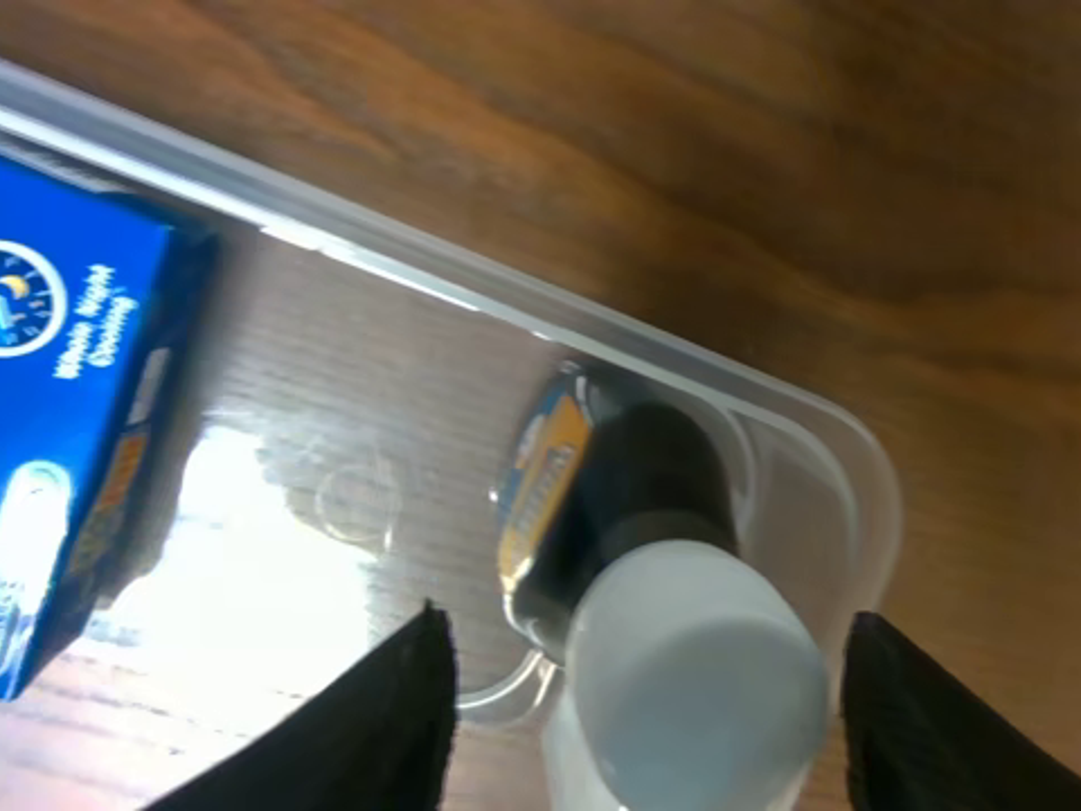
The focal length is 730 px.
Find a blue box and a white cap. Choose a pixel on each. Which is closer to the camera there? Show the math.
Blue box: at (73, 266), depth: about 13.4 cm
White cap: at (692, 665), depth: about 8.2 cm
Compare the depths: 8.2 < 13.4
Closer: white cap
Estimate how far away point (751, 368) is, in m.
0.200
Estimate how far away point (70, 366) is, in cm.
13.6
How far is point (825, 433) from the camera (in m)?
0.208
